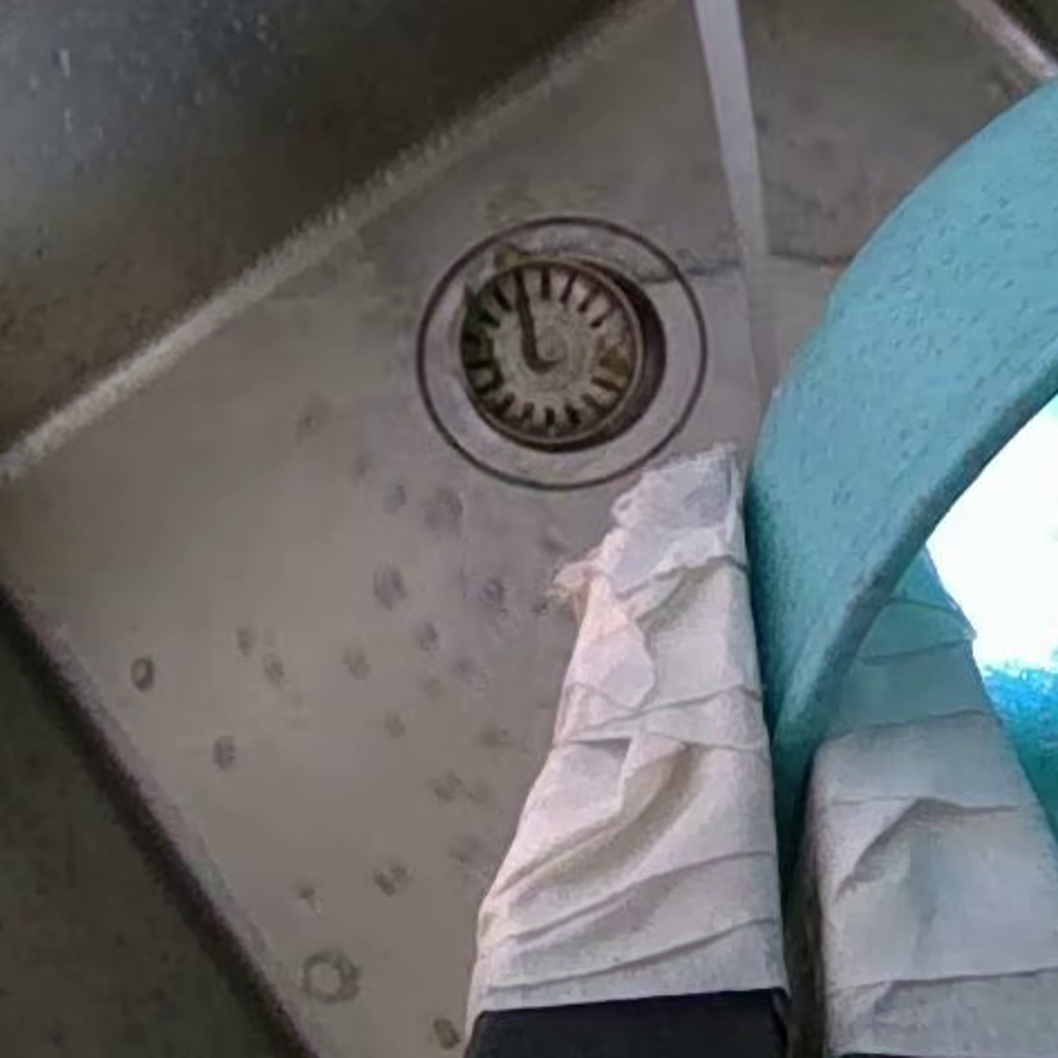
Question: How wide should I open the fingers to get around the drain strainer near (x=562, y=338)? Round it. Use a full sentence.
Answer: The physical width of the drain strainer near (x=562, y=338) comes out to 11 cm.

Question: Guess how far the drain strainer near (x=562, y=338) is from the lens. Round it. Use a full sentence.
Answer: The distance from the camera to the drain strainer near (x=562, y=338) is 57 cm.

